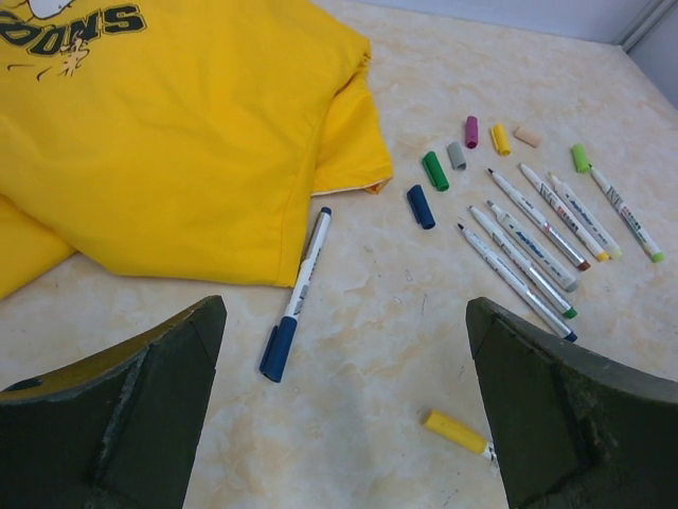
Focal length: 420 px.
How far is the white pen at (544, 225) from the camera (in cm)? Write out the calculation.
Physical size ≈ 13.3 cm
Edges: (490, 169), (586, 269)
Size in pixels = √((586 − 490)² + (269 − 169)²) = 139 px
Distance from the camera = focal length × physical size / size in pixels = 420 × 13.3 / 139 = 40.2 cm
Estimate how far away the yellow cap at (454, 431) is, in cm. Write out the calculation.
Physical size ≈ 4.3 cm
Edges: (427, 417), (485, 447)
Size in pixels = √((485 − 427)² + (447 − 417)²) = 65 px
Distance from the camera = focal length × physical size / size in pixels = 420 × 4.3 / 65 = 27.8 cm
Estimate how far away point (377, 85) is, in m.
0.449
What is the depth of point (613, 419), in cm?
6.7
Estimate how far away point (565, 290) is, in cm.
37.4
